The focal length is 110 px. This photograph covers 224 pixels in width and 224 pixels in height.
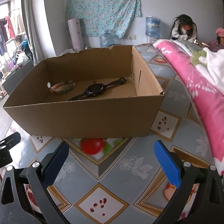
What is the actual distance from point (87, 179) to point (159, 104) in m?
0.165

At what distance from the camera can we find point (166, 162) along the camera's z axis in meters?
0.077

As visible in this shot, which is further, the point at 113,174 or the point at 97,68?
the point at 97,68

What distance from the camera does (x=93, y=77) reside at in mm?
326

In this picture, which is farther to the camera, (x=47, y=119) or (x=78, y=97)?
(x=78, y=97)

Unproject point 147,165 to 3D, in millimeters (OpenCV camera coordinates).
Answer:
(62, 94, 161)

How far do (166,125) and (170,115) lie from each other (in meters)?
0.029

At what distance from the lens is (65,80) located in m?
0.331

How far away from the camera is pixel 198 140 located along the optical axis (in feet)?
0.530

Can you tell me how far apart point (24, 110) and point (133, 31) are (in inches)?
77.39

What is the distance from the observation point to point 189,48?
0.422 m

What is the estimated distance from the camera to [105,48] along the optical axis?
256 mm

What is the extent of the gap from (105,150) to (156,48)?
0.719 meters

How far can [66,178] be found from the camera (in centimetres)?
15.3

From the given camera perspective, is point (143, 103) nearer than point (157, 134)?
Yes

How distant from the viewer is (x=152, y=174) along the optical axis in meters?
0.149

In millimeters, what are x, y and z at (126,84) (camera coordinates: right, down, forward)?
(43, -82, 306)
